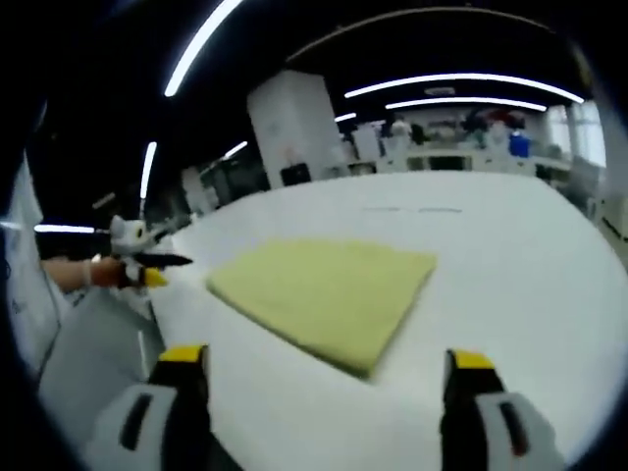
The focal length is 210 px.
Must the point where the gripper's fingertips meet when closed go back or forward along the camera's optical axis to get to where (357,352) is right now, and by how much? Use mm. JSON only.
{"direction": "forward", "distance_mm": 53}

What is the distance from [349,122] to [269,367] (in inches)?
236.00

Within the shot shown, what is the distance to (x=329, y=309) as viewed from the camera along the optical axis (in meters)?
0.247

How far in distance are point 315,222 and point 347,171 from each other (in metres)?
2.874

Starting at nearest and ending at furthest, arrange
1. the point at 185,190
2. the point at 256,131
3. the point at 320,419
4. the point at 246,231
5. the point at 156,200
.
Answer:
the point at 320,419 < the point at 246,231 < the point at 256,131 < the point at 156,200 < the point at 185,190

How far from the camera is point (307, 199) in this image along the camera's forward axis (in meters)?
0.895

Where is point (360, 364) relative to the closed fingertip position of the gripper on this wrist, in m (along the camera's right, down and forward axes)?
(0.023, 0.045, 0.040)

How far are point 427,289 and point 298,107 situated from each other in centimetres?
313.9

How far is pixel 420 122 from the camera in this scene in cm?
469.1

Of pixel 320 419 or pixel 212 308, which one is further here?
pixel 212 308

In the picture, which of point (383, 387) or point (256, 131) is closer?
point (383, 387)

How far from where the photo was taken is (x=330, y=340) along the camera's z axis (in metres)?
0.203

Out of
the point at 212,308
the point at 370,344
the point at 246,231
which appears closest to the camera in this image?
the point at 370,344

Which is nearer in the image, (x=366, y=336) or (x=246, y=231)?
(x=366, y=336)

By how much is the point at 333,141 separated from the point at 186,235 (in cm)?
283.8

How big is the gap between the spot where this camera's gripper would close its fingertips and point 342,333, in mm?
86

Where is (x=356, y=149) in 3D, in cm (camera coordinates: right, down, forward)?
(45.3, -143.7, 252.8)

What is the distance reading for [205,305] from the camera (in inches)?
12.70

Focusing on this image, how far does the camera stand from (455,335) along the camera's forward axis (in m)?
0.161

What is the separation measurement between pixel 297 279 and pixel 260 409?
0.211 metres

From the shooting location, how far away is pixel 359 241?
0.389 meters

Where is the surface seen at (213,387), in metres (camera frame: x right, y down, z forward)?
(-0.121, 0.146, 0.169)

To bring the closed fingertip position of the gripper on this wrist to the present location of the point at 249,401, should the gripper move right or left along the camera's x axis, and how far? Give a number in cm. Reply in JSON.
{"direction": "left", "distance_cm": 8.2}

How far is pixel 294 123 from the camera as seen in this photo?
247.0cm

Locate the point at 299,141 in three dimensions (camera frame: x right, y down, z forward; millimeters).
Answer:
(-335, -1602, 2591)

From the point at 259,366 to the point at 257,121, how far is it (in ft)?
11.861

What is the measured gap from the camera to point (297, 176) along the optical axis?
2.687m
